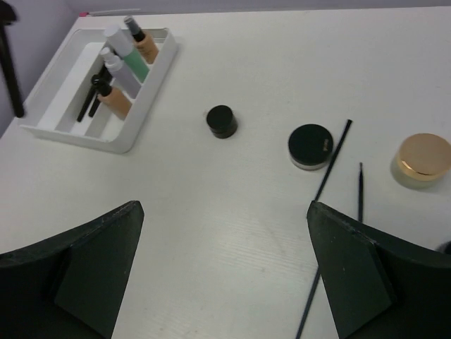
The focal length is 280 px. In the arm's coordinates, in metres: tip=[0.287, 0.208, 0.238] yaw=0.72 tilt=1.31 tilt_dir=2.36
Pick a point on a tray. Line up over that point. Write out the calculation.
Tray: pixel (84, 139)
Where the gripper would land: (274, 262)
Gap right in the image ≈ -0.317 m
Gap up in the image ≈ 0.217 m
Image right, in the arm's axes = (cos(yaw), sin(yaw)) = (cos(0.72), sin(0.72)) = (0.752, 0.659)
Image up, in the arm's axes = (-sin(yaw), cos(yaw)) = (-0.659, 0.752)
Move = gap right * image right + gap up * image up = -0.317 * (0.752, 0.659) + 0.217 * (-0.659, 0.752) = (-0.381, -0.046) m
New position = tip + move = (0.287, 0.208) + (-0.381, -0.046) = (-0.094, 0.162) m
Length of the move = sqrt((-0.381)^2 + (-0.046)^2) = 0.384 m
Lined up already (within 0.02 m)? 0.384 >= 0.02, so no
